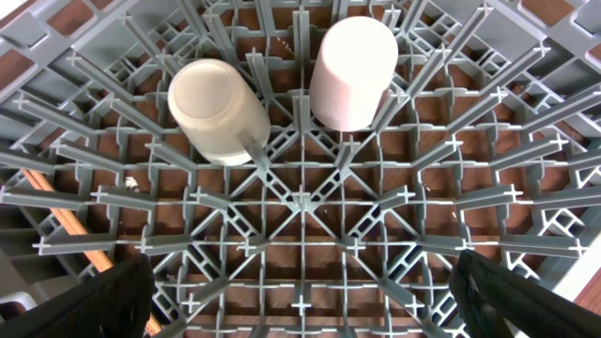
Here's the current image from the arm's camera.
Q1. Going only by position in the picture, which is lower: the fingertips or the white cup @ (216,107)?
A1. The fingertips are lower in the picture.

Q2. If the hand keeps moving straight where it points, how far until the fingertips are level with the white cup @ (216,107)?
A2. 14.4 centimeters more.

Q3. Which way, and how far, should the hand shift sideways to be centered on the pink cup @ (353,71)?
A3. Should be 3.9 centimeters to the right.

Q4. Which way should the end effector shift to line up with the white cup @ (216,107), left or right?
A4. Left, I think.

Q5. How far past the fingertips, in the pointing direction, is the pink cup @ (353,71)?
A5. About 15.7 centimeters along the axis.

